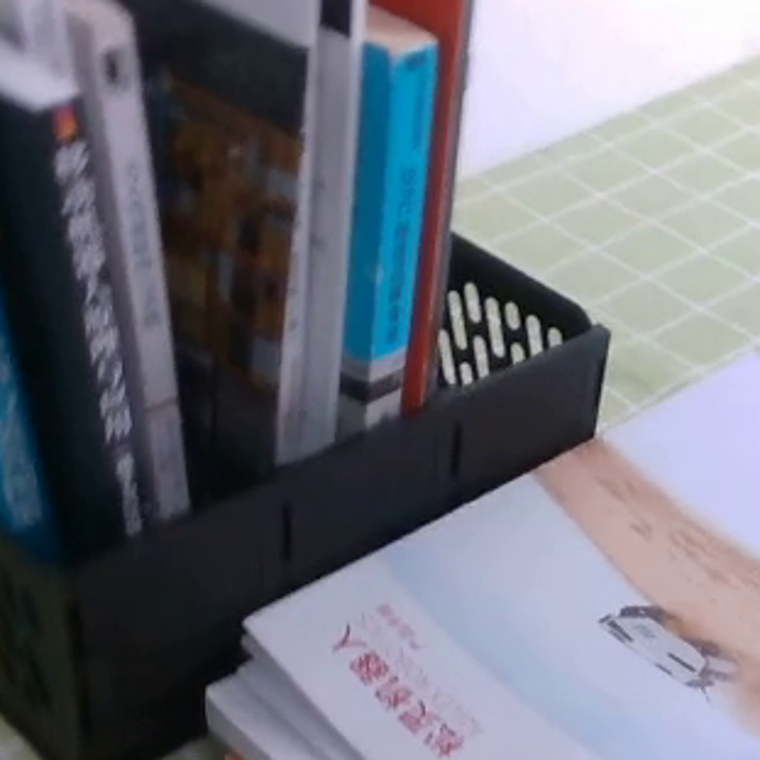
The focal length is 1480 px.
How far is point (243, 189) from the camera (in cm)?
45.1
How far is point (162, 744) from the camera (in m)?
0.513
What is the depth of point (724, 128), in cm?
92.8
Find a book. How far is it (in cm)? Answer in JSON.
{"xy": [401, 54], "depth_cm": 43.1}
